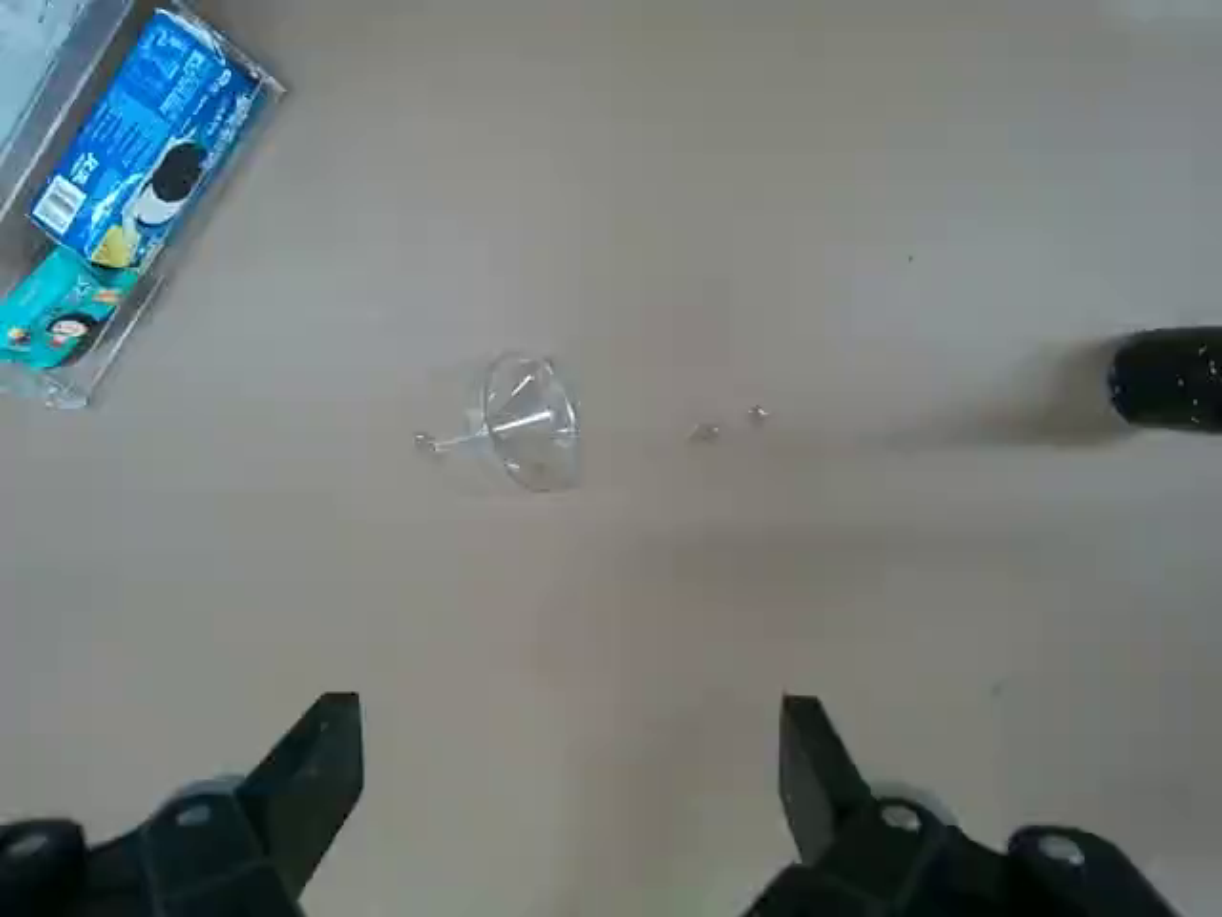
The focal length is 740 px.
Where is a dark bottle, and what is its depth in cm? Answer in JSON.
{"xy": [1165, 381], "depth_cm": 58.5}
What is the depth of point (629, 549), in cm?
64.8
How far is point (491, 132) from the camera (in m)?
0.593
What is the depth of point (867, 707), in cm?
68.0
